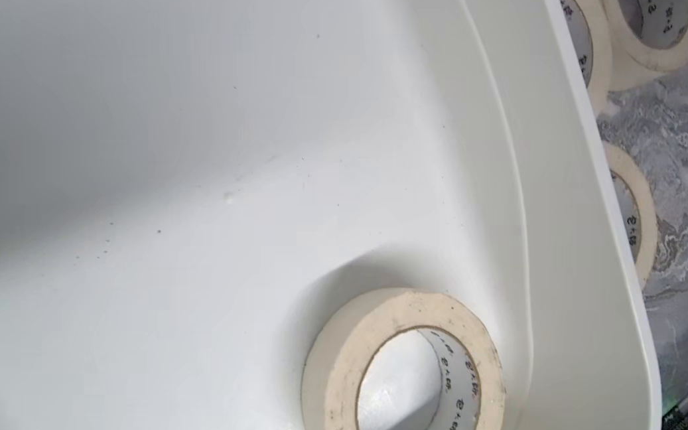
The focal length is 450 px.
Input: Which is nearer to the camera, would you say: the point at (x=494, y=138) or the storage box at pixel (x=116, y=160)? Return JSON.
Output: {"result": "storage box at pixel (x=116, y=160)"}
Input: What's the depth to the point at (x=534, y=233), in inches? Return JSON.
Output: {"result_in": 10.6}
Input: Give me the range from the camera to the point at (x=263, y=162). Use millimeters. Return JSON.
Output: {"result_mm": 251}
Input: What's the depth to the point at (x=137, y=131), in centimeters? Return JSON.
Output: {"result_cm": 22.8}
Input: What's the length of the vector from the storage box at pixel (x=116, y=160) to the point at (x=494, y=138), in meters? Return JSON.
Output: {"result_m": 0.210}
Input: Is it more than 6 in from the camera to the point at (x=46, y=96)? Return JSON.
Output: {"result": true}
